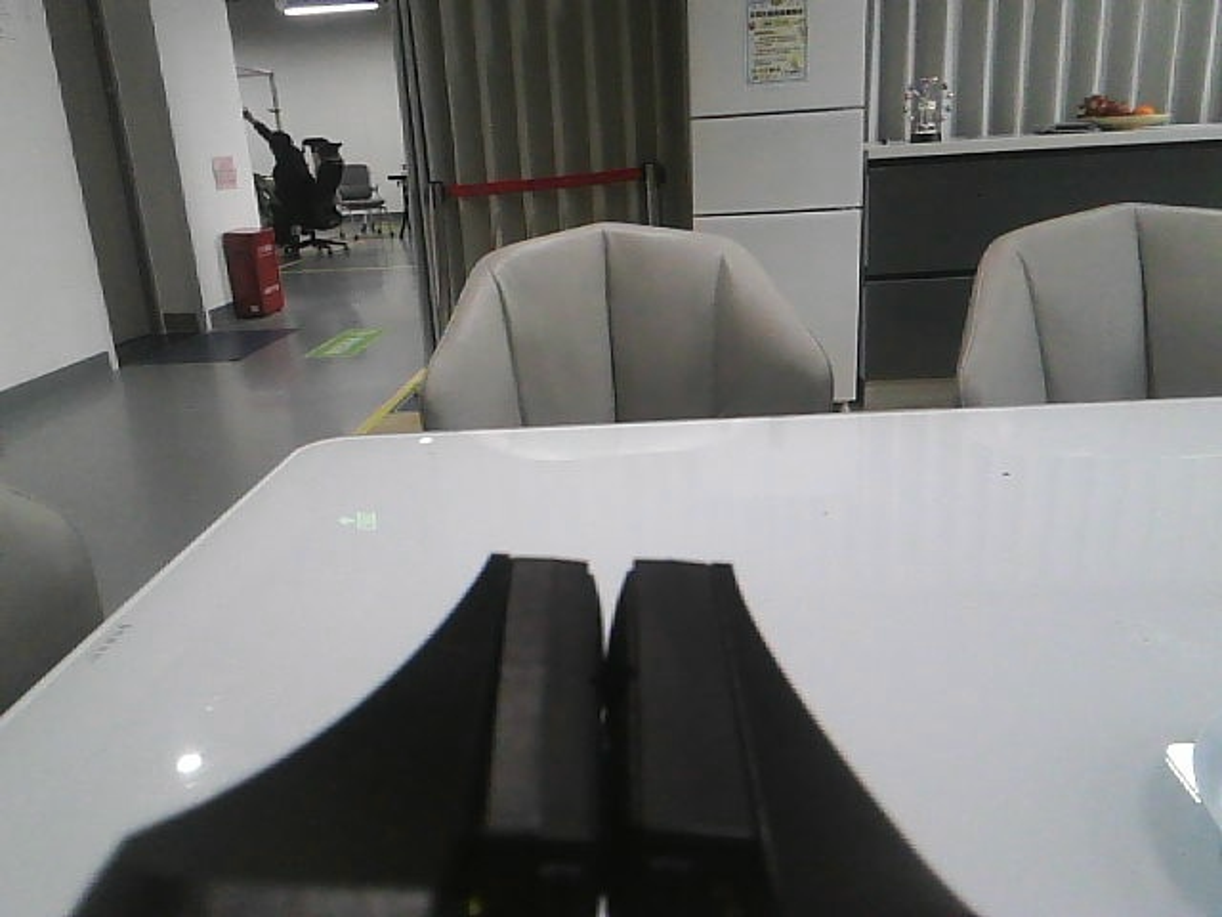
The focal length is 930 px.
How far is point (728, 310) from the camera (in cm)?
115.7
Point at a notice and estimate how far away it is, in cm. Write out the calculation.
Location: (778, 39)
Opposite edges: (747, 42), (808, 42)
Size in pixels = 808 - 747 = 61 px
Real size ≈ 19.9 cm
Depth = focal length · real size / size in pixels = 930 · 19.9 / 61 = 303.4 cm
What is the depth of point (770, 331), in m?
1.126
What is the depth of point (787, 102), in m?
3.155
